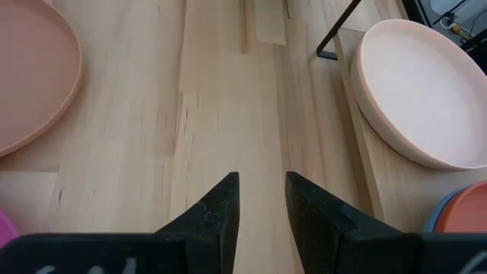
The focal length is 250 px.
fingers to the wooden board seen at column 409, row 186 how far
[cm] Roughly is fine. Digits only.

21

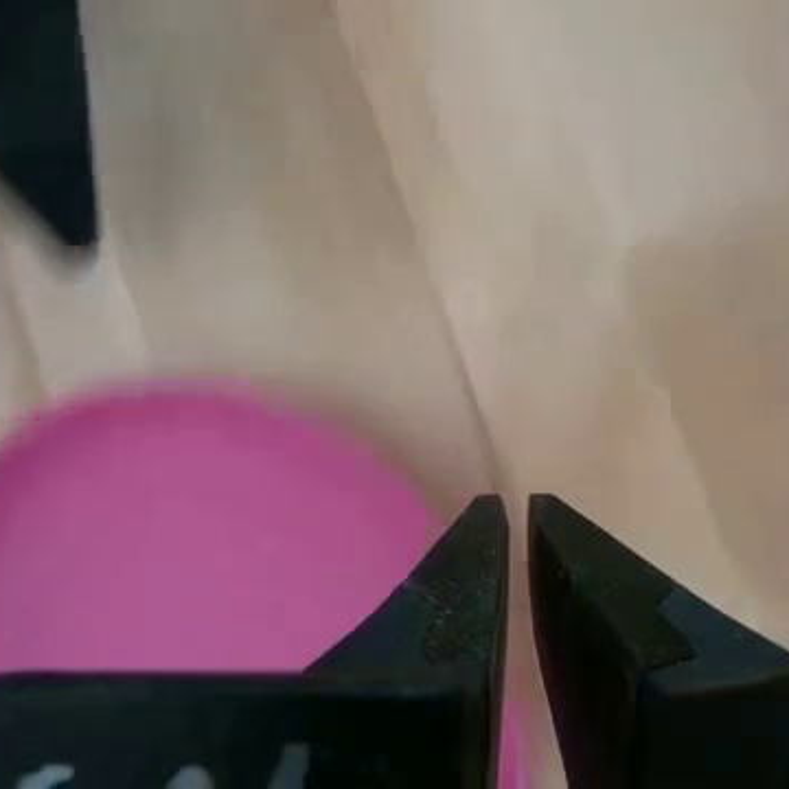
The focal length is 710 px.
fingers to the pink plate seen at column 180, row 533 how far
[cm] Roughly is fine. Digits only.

14

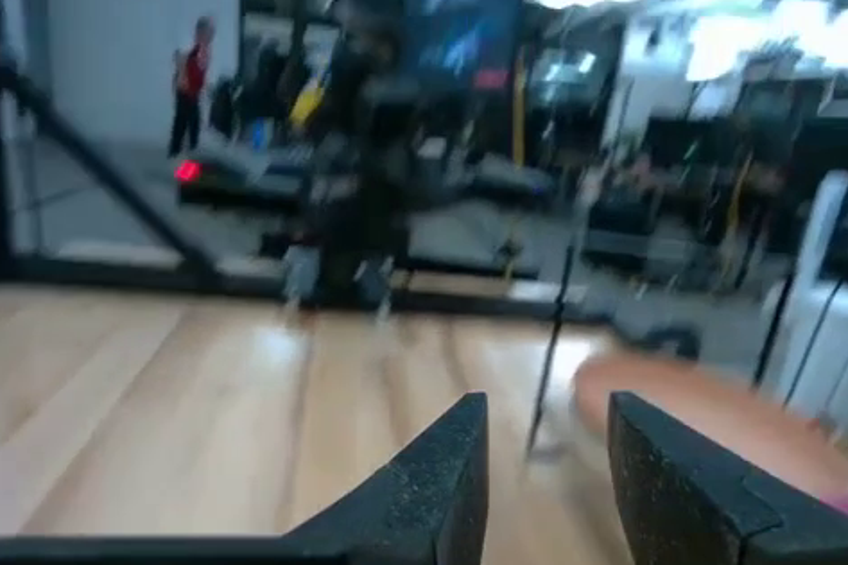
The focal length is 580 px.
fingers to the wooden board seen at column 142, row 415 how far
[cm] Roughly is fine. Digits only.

44

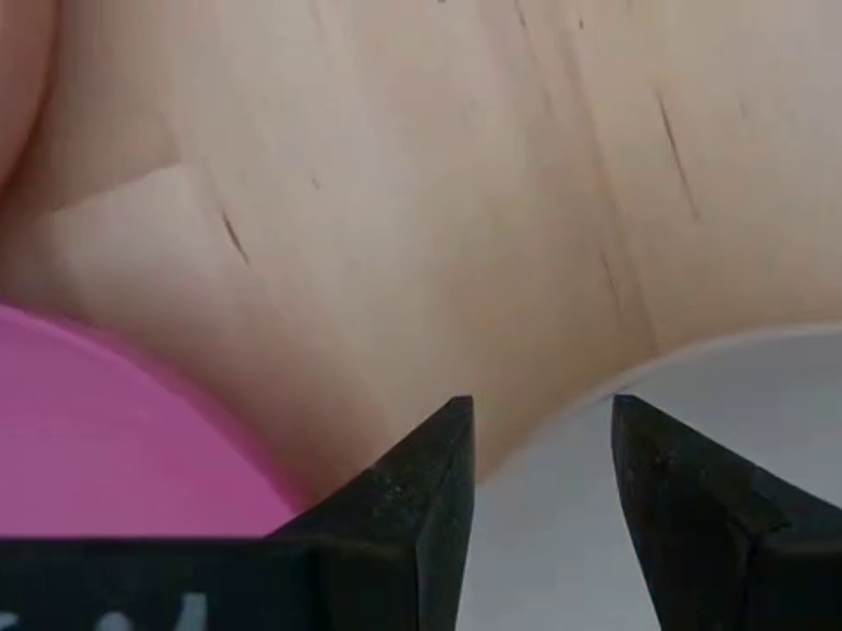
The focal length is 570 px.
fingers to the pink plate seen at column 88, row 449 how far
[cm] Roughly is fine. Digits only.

13

